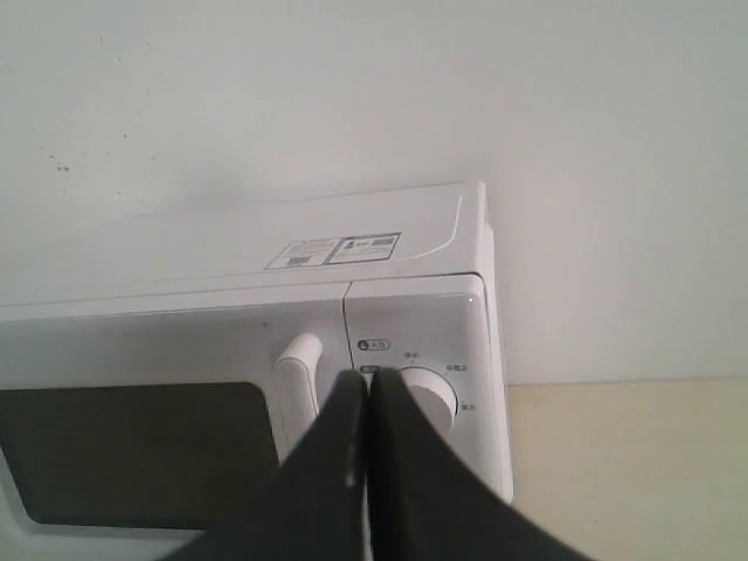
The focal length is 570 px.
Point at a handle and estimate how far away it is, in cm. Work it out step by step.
Position in the image: (299, 375)
Endpoints: (278, 390), (315, 393)
Apparent size = √((315 − 278)² + (393 − 390)²) = 37 px
Actual size ≈ 2.1 cm
Distance = focal length × actual size ÷ apparent size = 570 × 2.1 ÷ 37 = 32.4 cm
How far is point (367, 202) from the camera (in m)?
0.568
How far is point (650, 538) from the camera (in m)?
0.446
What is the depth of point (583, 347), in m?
0.647
